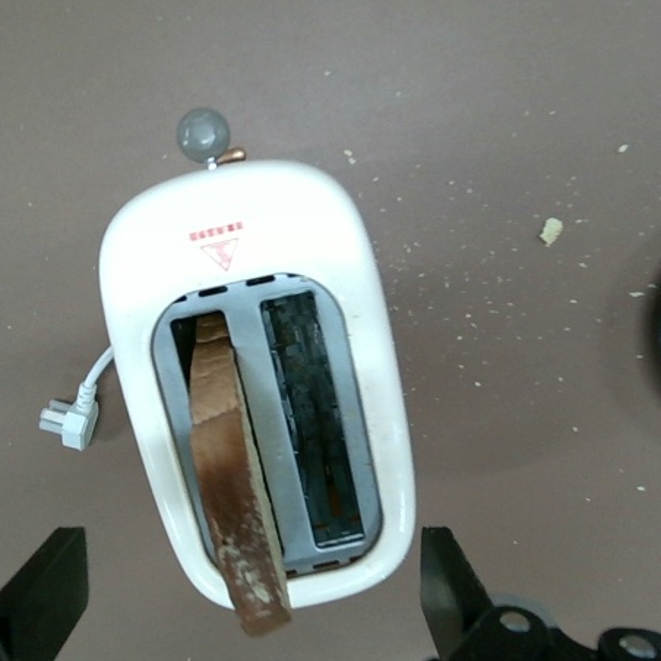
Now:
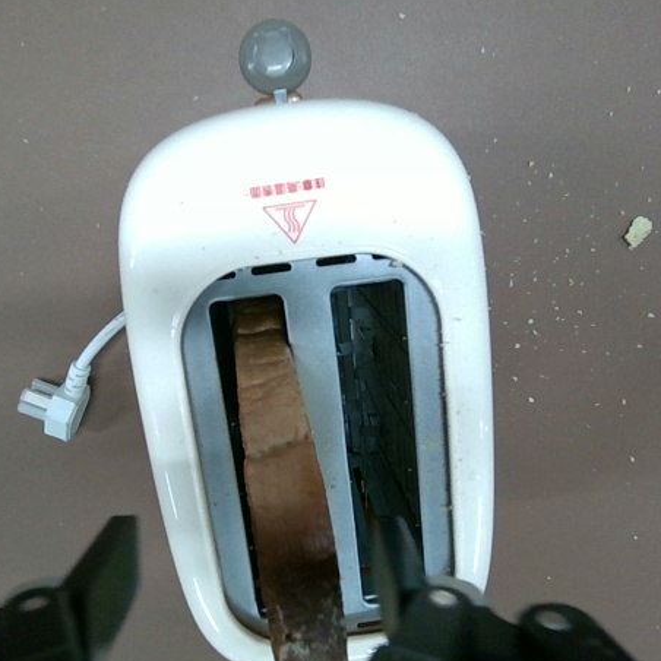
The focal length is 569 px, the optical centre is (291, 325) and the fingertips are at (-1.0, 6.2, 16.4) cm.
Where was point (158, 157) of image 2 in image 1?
[123, 216]
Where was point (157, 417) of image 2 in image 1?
[138, 411]
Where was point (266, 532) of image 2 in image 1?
[202, 470]
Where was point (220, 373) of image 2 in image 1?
[183, 373]
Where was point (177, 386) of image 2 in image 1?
[151, 386]
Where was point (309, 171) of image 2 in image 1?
[230, 218]
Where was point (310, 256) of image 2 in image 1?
[240, 279]
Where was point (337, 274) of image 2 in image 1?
[262, 290]
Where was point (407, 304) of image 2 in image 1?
[318, 309]
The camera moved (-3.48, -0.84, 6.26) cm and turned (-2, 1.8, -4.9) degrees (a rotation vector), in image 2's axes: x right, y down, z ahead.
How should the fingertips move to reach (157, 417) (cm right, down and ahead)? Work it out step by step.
In image 1: (138, 411)
Lens distortion: small
Without the rotation = (138, 411) rotated by (2, -1.8, 4.9) degrees = (113, 377)
Shift in x = 113 - 157 = -44 px
Pixels from centre = 113 - 291 = -178 px
Depth = (focal length × move right - pixels from centre × move ahead) / shift = (569 × (-3.48) - (-178) × 6.26) / (-44) = (-1980.12 - (-1114.28)) / (-44) = -865.84 / (-44) = 19.7 cm
Right of the camera = (x - centre x) × depth / focal length = (157 - 291) × 19.7 / 569 = -4.6 cm
Down from the camera = (y - centre y) × depth / focal length = (417 - 325) × 19.7 / 569 = 3.2 cm
From the fingertips = (right, down, depth) - fingertips = (-4.6, 3.2, 19.7) - (-1.0, 6.2, 16.4) = (-3.6, -3.0, 3.3) cm
Between the fingers? no
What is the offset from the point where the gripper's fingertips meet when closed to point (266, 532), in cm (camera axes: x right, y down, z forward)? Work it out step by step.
In image 1: (202, 470)
Lens distortion: small
Without the rotation = (202, 470) rotated by (2, -1.8, 4.9) degrees = (173, 441)
Shift in x = 173 - 266 = -93 px
Pixels from centre = 173 - 291 = -118 px
Depth = (focal length × move right - pixels from centre × move ahead) / shift = (569 × (-3.48) - (-118) × 6.26) / (-93) = (-1980.12 - (-738.68)) / (-93) = -1241.44 / (-93) = 13.3 cm
Right of the camera = (x - centre x) × depth / focal length = (266 - 291) × 13.3 / 569 = -0.6 cm
Down from the camera = (y - centre y) × depth / focal length = (532 - 325) × 13.3 / 569 = 4.8 cm
From the fingertips = (right, down, depth) - fingertips = (-0.6, 4.8, 13.3) - (-1.0, 6.2, 16.4) = (0.4, -1.4, -3.1) cm
Between the fingers? maybe
